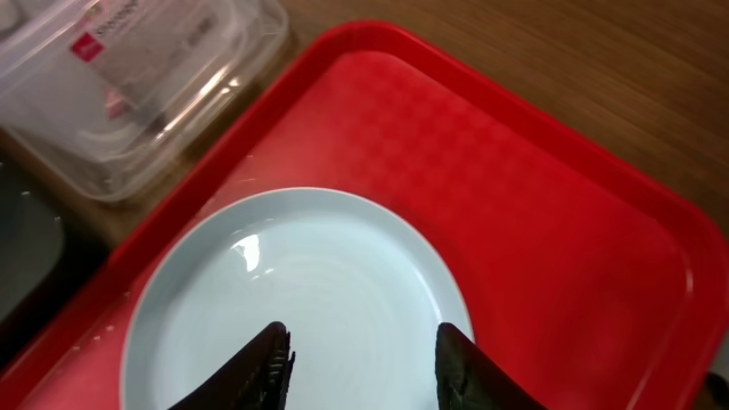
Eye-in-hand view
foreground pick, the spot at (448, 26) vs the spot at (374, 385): The spot at (374, 385).
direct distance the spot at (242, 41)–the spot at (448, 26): 0.155m.
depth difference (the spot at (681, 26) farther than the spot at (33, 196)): 0.043m.
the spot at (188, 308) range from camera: 0.219m.
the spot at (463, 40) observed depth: 0.278m.
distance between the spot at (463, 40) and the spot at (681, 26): 0.168m.
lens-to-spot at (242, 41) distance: 0.267m.
